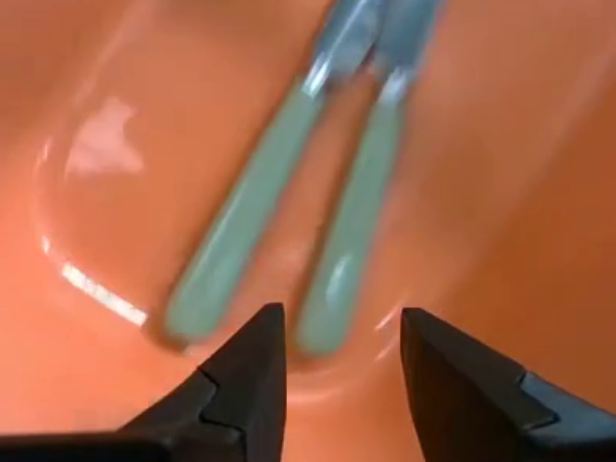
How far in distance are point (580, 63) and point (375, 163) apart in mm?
89

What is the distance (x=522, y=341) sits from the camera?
0.542ft

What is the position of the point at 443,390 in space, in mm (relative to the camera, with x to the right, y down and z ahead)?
(22, 26, 81)

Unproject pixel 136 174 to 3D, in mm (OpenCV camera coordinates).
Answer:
(-60, -20, 180)

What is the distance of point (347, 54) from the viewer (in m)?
0.179

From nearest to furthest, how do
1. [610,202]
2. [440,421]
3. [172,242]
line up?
[440,421] → [610,202] → [172,242]

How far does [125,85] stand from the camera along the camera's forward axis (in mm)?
174

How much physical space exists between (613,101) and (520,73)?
3.5 cm

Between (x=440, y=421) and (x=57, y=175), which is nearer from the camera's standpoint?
(x=440, y=421)

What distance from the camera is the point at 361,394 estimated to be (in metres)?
0.206

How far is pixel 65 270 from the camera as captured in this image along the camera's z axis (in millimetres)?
182

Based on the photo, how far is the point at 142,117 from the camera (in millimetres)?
177

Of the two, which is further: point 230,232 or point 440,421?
point 230,232

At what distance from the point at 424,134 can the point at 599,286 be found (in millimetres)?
79

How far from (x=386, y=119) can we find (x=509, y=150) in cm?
5.1

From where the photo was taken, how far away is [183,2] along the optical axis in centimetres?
17.2

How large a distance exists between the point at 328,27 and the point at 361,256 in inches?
3.23

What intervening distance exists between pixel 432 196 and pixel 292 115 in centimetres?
6.2

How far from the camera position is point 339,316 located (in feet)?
0.640

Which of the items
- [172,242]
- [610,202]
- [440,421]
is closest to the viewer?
[440,421]

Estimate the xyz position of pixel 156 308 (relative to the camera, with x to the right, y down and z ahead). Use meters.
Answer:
(-0.056, 0.029, 0.190)

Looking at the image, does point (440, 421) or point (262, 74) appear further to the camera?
point (262, 74)

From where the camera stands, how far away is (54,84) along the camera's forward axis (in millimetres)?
169
